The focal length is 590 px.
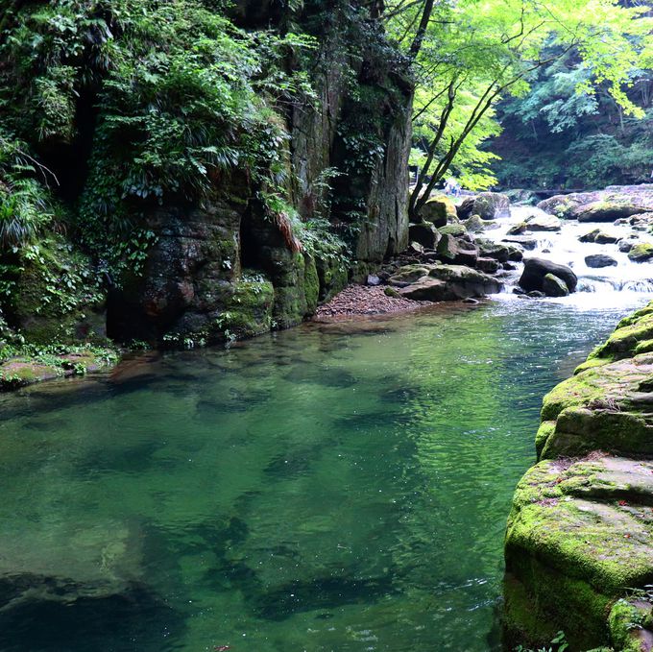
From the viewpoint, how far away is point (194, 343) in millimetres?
10875

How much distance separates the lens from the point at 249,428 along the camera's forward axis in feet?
21.7

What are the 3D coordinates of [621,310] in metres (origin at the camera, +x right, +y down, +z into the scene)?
(7.25, -0.38, 14.48)

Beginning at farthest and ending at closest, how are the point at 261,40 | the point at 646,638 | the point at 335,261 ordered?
1. the point at 335,261
2. the point at 261,40
3. the point at 646,638

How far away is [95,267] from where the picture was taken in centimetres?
1021

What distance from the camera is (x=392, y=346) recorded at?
11.0 metres

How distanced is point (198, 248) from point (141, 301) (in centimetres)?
141

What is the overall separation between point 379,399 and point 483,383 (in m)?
1.63

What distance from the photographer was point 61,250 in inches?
386

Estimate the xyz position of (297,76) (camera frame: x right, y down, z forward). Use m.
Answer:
(-0.68, -5.82, 13.73)

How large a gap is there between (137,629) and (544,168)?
144 ft

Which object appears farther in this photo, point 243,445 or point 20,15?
point 20,15

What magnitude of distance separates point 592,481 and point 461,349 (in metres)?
7.54

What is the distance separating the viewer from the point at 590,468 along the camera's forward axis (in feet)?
10.7

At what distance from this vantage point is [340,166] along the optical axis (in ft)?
56.0

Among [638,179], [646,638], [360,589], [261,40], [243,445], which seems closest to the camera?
[646,638]

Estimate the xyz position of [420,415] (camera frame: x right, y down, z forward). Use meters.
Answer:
(1.10, 1.05, 6.95)

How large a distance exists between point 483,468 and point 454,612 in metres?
2.17

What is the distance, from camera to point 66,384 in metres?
8.37

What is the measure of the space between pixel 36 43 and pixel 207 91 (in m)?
2.81

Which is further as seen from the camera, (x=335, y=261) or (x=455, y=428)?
(x=335, y=261)

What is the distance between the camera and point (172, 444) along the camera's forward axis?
20.3ft

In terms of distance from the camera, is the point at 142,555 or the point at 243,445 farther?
the point at 243,445
